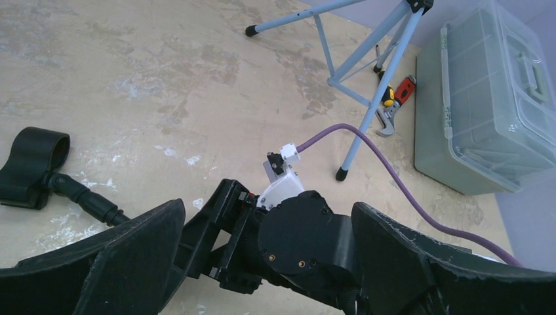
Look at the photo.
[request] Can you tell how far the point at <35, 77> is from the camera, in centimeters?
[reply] 39.7
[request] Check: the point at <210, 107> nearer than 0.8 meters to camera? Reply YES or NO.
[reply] YES
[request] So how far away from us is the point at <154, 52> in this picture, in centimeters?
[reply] 48.5
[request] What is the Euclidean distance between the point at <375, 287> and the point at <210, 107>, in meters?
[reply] 0.438
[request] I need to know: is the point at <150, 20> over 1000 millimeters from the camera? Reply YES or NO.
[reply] NO
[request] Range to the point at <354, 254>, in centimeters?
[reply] 17.8
